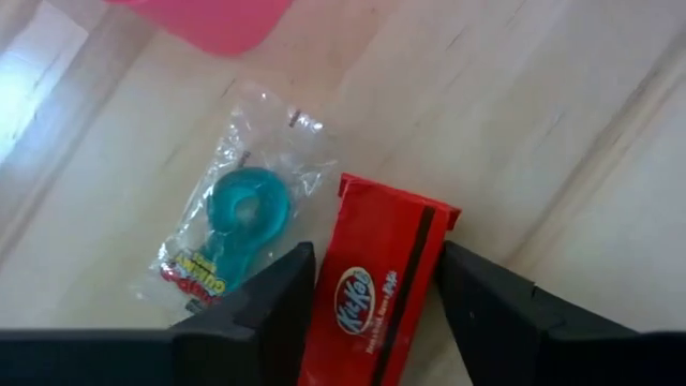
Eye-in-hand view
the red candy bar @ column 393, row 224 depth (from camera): 8.9 centimetres
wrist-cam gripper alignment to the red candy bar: 0.2 centimetres right, 1.8 centimetres up
